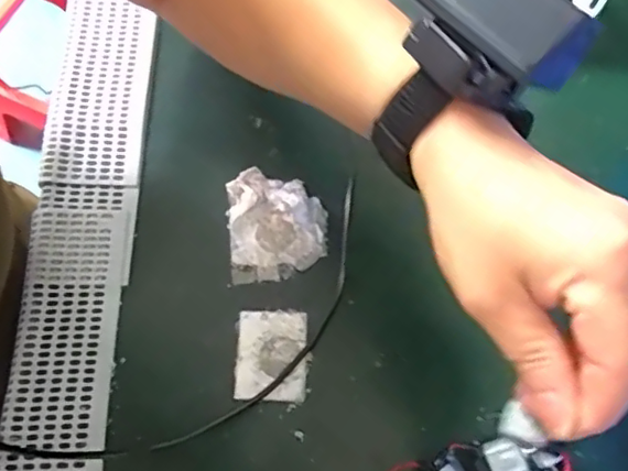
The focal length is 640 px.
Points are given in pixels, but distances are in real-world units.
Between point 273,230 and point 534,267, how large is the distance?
0.585 feet

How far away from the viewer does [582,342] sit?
204 millimetres

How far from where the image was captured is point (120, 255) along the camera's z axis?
0.347m

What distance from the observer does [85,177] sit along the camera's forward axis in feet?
1.182

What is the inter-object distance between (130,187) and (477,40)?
21.9cm

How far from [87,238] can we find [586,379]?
0.259 meters

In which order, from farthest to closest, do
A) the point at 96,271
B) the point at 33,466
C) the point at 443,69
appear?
the point at 96,271
the point at 33,466
the point at 443,69

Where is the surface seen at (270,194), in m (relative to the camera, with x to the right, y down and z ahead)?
(-0.025, -0.024, 0.363)

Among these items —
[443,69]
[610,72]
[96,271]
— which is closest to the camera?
[443,69]

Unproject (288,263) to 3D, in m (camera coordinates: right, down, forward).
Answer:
(-0.014, 0.015, 0.349)

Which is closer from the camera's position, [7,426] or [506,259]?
[506,259]

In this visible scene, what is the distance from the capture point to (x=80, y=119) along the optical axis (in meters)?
0.372

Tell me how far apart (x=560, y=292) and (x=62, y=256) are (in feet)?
0.839

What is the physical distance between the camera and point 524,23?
20.6 cm

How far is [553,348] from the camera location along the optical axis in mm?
213

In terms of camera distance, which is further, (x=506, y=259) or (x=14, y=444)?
(x=14, y=444)

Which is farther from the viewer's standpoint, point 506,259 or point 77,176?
point 77,176

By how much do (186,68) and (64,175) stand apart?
0.108 meters

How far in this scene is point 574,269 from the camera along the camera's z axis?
195mm

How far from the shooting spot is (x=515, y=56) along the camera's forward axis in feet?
0.684

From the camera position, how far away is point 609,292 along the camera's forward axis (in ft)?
0.633

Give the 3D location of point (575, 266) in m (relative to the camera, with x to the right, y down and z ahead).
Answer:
(0.080, 0.010, 0.195)

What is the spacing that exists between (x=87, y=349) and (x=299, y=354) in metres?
0.109
